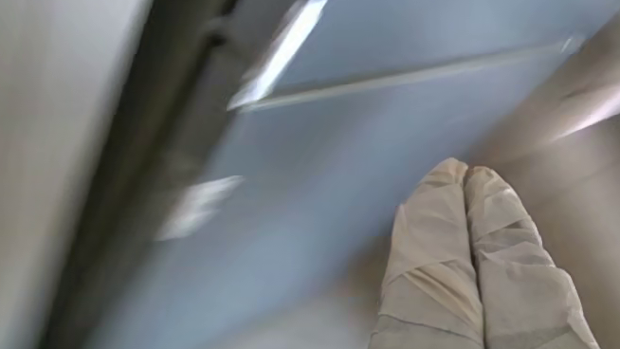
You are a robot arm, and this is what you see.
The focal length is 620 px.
1. how far away is pixel 618,331 from the camera in this shot
1.700 m
2. how far away is pixel 189,123 from the camera in this shot
0.508 m
3. how far away is pixel 244,106 from the camera in this shot
0.481 m
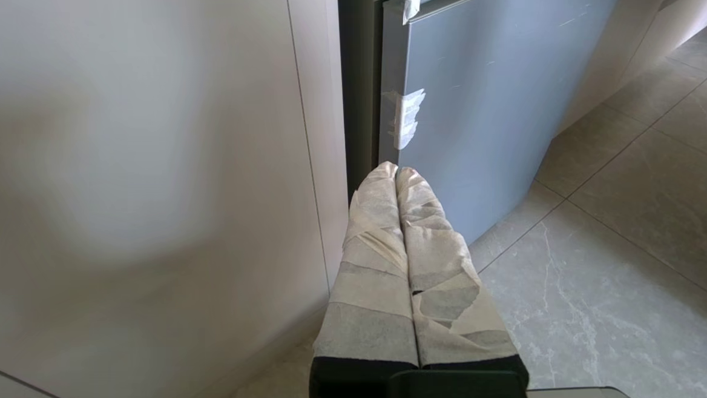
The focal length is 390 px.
4. how far away is pixel 66,336 from the camera in this shot
0.486 m
5. how far away is pixel 192,100 from the camera in this shot
0.408 m
6. how far away is pixel 186,168 from the camera in this shot
0.453 m
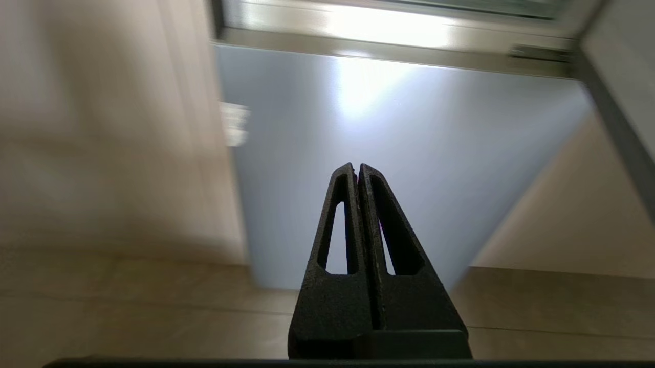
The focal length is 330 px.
7. how far away is pixel 418,164 from the camera in this shot
0.614 m
8. how far away is pixel 28,255 from the camera in this shot
1.027 m
9. how far away is pixel 585,62 from the camera in this shot
0.436 m
